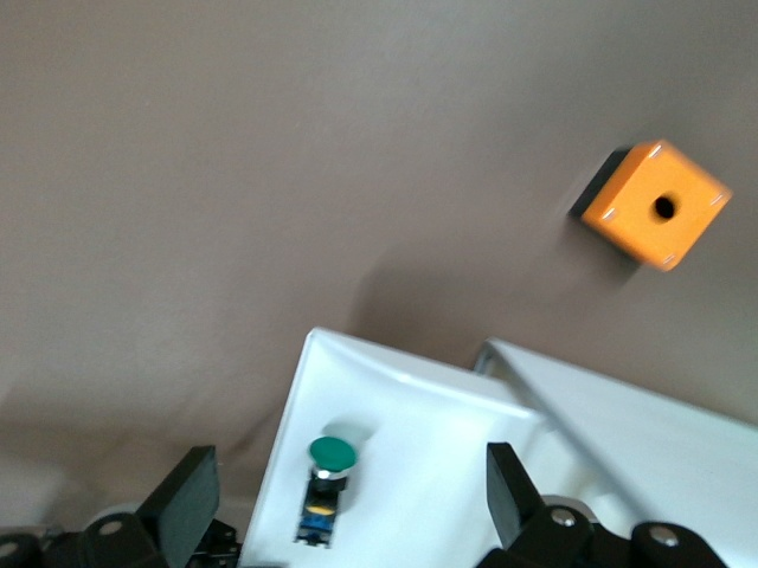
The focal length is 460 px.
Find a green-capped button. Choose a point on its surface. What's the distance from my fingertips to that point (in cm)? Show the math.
Where the fingertips would meet: at (351, 452), depth ≈ 16.4 cm
Green-capped button: at (333, 454), depth ≈ 33.8 cm
Forward = object depth - fingertip depth = 33.8 - 16.4 = 17.4 cm
Right of the fingertips ≈ -2.5 cm
Down from the fingertips ≈ 6.5 cm
Total distance = sqrt(forward^2 + right^2 + down^2) = sqrt(17.4^2 + (-2.5)^2 + 6.5^2) = 18.7 cm
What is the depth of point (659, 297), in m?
0.442
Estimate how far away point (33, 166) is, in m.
0.397
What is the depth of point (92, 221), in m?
0.409
